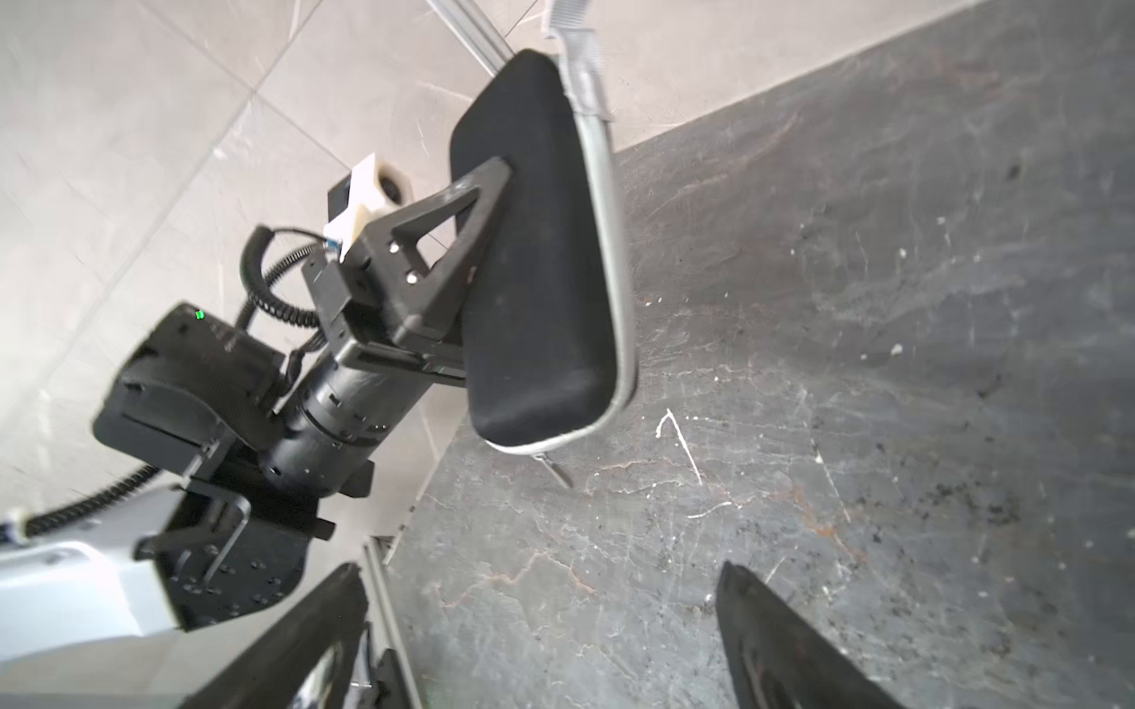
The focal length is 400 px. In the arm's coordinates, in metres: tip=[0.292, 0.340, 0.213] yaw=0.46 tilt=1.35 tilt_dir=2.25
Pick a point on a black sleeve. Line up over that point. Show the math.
Black sleeve: pixel (535, 276)
Where the gripper would land: (830, 695)
Gap right in the picture ≈ 0.006 m, after correcting for the viewing angle (in raw pixels, the point is left of the landing spot)
Gap up in the picture ≈ 0.100 m
Picture right, in the arm's axes = (cos(yaw), sin(yaw)) = (cos(0.46), sin(0.46)) = (0.896, 0.444)
Picture up, in the arm's axes = (-sin(yaw), cos(yaw)) = (-0.444, 0.896)
Move = gap right · picture right + gap up · picture up = 0.006 · (0.896, 0.444) + 0.100 · (-0.444, 0.896) = (-0.039, 0.092) m
Goal = tip + move = (0.292, 0.340) + (-0.039, 0.092) = (0.253, 0.432) m
Distance to move = √((-0.039)² + 0.092²) = 0.100 m
Already lined up (within 0.02 m)? 0.100 ≥ 0.02, so no
